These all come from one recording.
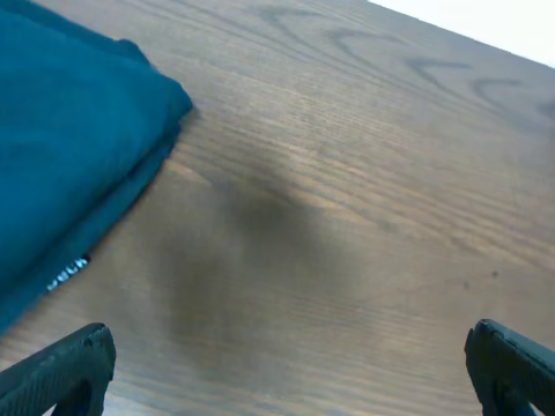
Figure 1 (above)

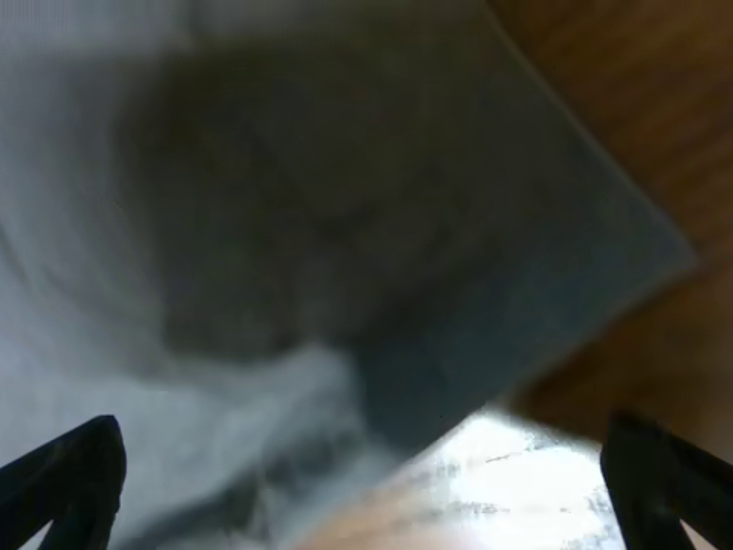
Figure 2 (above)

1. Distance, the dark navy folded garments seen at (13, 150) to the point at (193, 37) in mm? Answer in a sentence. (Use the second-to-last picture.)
The segment joining the dark navy folded garments seen at (13, 150) and the point at (193, 37) has a length of 267 millimetres.
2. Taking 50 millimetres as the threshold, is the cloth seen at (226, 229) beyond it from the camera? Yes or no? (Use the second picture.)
yes
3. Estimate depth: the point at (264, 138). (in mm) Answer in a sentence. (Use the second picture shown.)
The camera is separated from the point at (264, 138) by 113 millimetres.
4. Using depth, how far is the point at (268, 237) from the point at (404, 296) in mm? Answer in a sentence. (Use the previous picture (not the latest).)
The segment joining the point at (268, 237) and the point at (404, 296) has a length of 132 millimetres.
